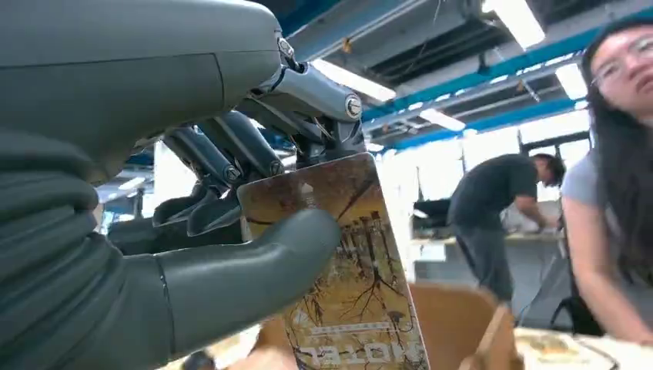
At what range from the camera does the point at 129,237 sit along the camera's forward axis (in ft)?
2.234

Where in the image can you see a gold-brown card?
[346,270]
